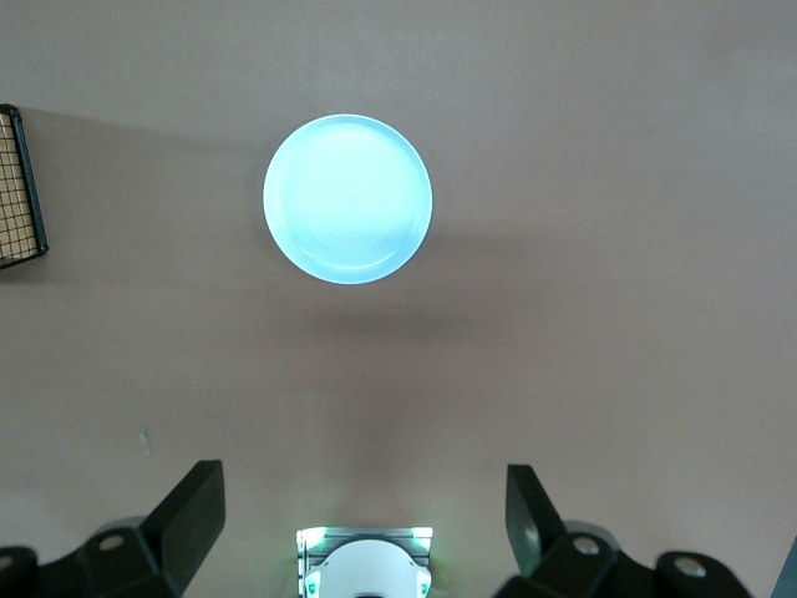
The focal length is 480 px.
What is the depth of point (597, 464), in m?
0.679
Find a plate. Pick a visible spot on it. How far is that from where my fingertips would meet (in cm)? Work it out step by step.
Where the fingertips would meet: at (369, 476), depth ≈ 16.4 cm
Plate: at (346, 187), depth ≈ 54.2 cm
Ahead = object depth - fingertip depth = 54.2 - 16.4 = 37.8 cm
Right of the fingertips ≈ -5.1 cm
Down from the fingertips ≈ -18.7 cm
Straight-line distance = sqrt(ahead^2 + right^2 + down^2) = sqrt(37.8^2 + (-5.1)^2 + (-18.7)^2) = 42.5 cm
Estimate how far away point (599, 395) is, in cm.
64.4
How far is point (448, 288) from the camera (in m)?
0.587
